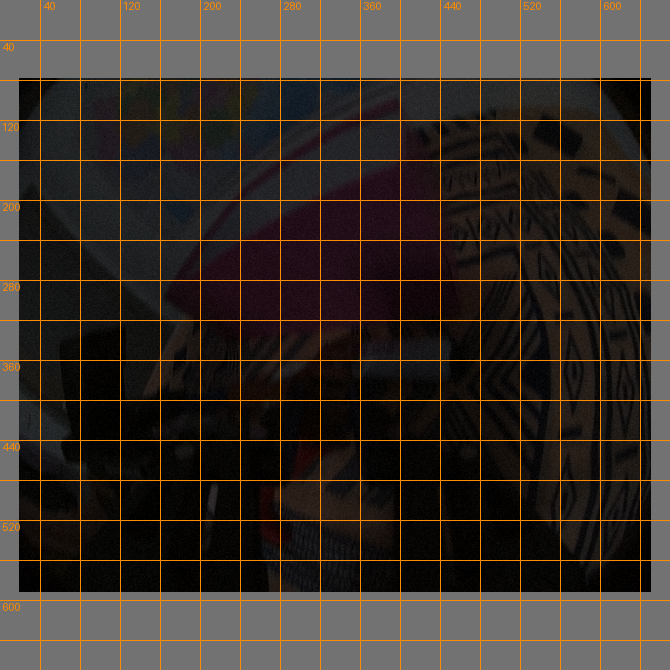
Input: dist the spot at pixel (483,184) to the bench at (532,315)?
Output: Approximately 6.9 inches.
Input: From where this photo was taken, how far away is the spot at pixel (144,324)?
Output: The depth is 45.9 inches.
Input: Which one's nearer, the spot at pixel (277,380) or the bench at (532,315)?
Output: That's the bench at (532,315).
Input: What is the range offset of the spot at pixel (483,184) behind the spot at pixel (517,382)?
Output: 3.6 inches more distance.
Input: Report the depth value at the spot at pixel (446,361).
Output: Estimated at 4.5 inches.
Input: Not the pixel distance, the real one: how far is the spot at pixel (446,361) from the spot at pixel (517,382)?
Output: They're about 1.7 inches apart.
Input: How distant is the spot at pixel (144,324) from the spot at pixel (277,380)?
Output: roughly 56.3 inches
